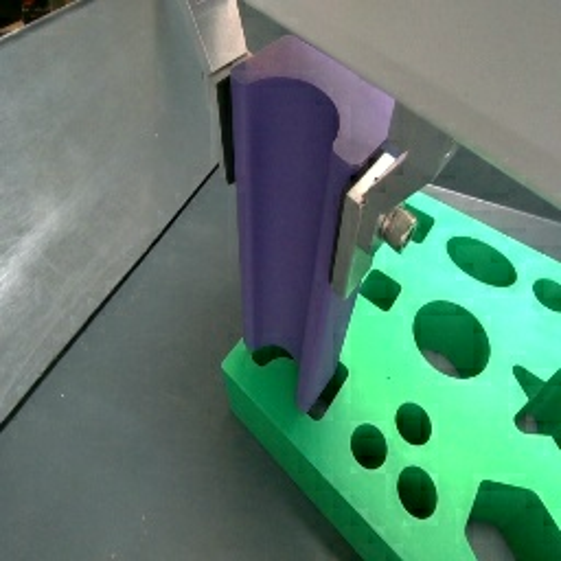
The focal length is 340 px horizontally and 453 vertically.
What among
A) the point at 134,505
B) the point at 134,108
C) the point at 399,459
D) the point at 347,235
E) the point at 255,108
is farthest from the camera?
the point at 134,108

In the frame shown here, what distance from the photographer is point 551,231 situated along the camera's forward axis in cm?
36.8

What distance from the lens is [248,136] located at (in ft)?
0.489

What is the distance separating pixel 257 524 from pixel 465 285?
0.208 metres

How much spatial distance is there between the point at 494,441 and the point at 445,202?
0.835 ft

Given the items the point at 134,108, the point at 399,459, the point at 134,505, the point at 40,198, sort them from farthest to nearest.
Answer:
the point at 134,108 → the point at 40,198 → the point at 134,505 → the point at 399,459

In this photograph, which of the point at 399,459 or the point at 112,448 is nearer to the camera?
the point at 399,459

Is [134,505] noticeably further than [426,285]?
No

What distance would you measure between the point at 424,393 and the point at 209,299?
8.15 inches

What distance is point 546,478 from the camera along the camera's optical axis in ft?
0.634

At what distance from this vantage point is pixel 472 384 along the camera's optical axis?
22.6 cm

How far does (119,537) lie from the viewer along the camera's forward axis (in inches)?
9.22

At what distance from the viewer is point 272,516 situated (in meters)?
0.237

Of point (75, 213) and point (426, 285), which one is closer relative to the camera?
point (426, 285)

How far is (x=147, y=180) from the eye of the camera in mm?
397

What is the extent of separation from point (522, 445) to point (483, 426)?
0.85 inches

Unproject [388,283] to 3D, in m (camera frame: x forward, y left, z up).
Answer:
(0.284, -0.096, -0.002)

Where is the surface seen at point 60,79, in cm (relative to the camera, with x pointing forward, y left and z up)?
(36.4, 23.0, 16.2)

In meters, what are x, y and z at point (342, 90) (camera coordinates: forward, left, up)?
(0.129, -0.026, 0.054)

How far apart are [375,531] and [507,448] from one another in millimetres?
91

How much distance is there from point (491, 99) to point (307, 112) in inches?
3.44

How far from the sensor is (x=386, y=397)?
0.224m

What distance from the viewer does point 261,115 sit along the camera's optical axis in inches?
5.69
